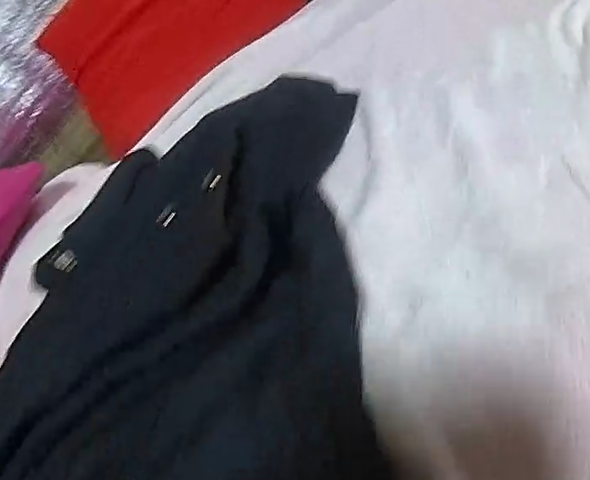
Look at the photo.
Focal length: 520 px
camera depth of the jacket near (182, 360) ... 26.7 cm.
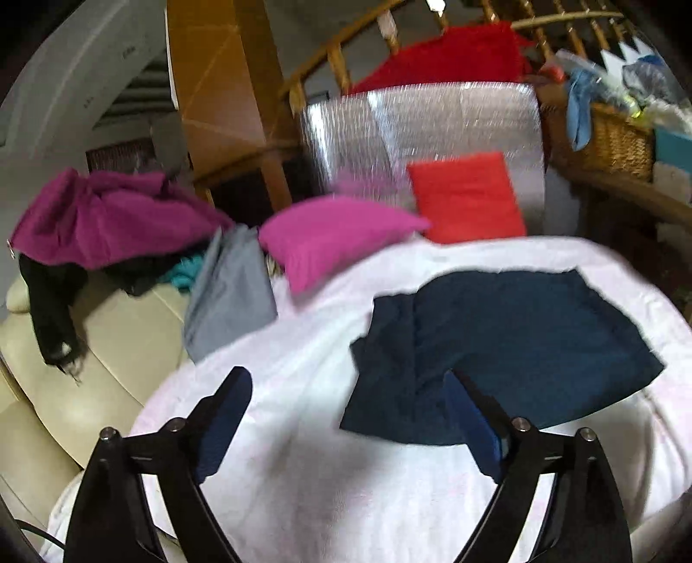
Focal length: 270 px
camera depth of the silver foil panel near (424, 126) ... 83.6 cm.
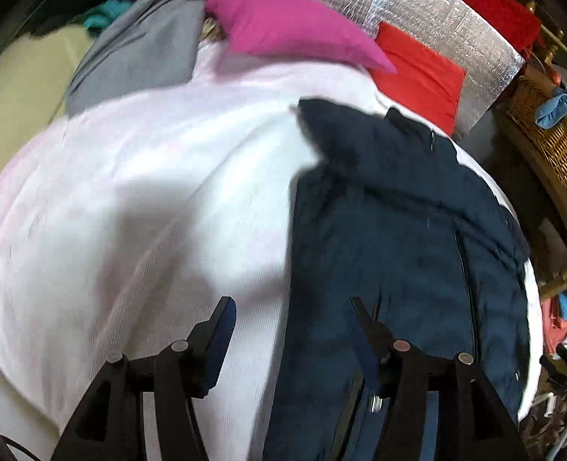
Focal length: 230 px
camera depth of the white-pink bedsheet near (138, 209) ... 16.6 cm.
